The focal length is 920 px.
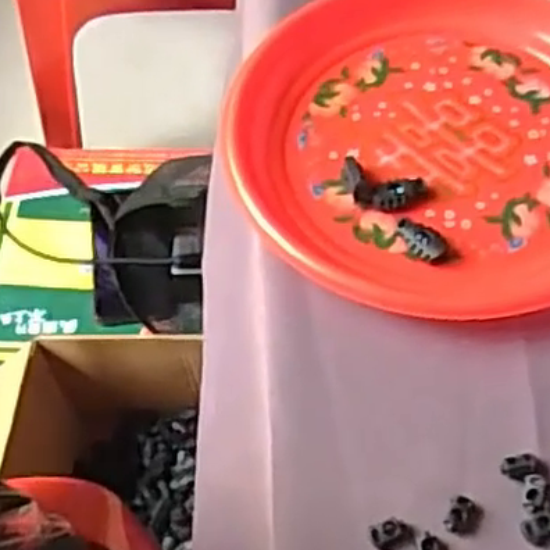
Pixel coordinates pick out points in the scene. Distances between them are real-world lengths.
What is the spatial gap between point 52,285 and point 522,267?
2.159 feet

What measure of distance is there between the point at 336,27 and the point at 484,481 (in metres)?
0.276

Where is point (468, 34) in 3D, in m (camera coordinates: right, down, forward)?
(0.112, -0.140, 0.526)

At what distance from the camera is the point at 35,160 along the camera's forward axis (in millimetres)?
1097

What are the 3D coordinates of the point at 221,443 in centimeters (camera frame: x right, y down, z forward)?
(-2.5, 8.0, 43.8)

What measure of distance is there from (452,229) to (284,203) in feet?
0.292

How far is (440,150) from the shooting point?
485 millimetres

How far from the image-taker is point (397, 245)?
0.455 meters

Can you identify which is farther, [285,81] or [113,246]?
[113,246]

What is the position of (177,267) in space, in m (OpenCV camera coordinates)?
(-0.099, -0.008, 0.926)

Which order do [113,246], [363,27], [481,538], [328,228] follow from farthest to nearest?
[113,246] > [363,27] > [328,228] > [481,538]

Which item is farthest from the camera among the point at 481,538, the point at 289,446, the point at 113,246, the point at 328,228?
the point at 113,246

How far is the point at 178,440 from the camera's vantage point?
0.940m

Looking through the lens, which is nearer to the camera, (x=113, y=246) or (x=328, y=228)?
(x=328, y=228)

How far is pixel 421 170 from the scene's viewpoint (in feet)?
1.567

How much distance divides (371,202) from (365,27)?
12.6cm

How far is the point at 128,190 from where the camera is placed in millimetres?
1072

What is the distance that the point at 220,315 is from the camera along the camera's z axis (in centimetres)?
45.5

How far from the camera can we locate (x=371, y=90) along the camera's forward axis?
1.691ft

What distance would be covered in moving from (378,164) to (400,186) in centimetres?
2.4

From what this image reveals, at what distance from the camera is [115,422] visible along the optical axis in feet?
3.235

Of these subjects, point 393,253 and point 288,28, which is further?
point 288,28

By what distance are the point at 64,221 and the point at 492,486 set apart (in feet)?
2.413
